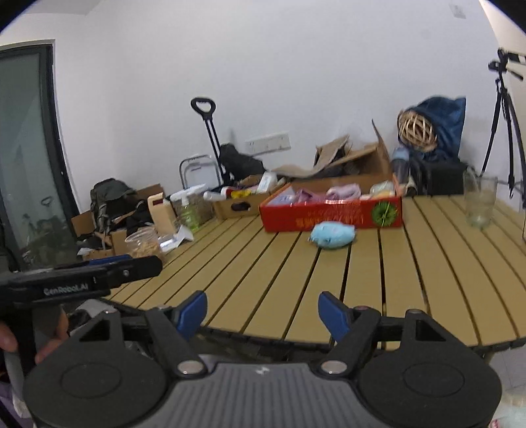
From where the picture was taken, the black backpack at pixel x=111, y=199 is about 148 cm away.
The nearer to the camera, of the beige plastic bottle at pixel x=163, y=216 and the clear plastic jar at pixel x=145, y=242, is the clear plastic jar.
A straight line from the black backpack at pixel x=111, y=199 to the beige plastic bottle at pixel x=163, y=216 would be 103 cm long.
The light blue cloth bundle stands 4 cm high.
